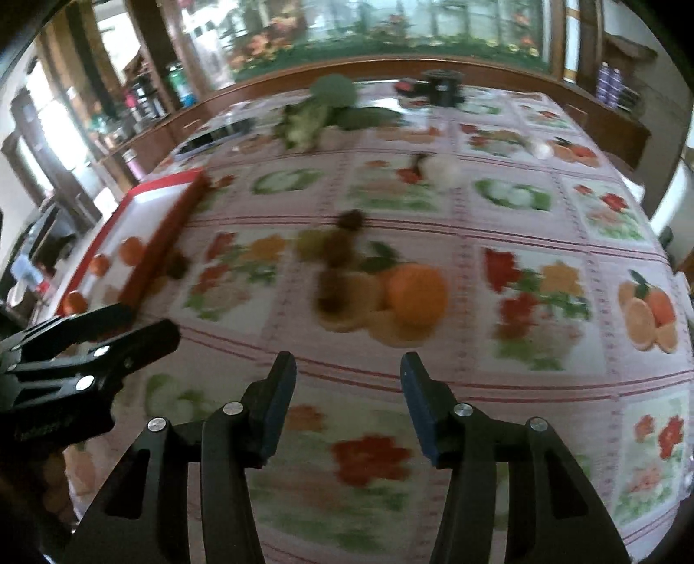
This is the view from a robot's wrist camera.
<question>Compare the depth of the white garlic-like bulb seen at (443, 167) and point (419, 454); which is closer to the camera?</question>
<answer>point (419, 454)</answer>
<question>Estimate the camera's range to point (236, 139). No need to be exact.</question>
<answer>roughly 392 millimeters</answer>
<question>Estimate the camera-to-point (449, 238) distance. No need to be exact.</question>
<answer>roughly 191 millimeters</answer>
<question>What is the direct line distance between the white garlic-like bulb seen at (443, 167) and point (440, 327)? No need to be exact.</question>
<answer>roughly 140 millimeters</answer>
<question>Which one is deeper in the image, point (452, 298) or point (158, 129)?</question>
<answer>point (158, 129)</answer>
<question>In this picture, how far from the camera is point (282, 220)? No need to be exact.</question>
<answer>roughly 234 millimeters</answer>
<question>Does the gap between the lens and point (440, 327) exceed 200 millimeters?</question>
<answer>no</answer>
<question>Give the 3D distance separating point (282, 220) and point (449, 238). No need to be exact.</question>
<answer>roughly 146 millimeters</answer>
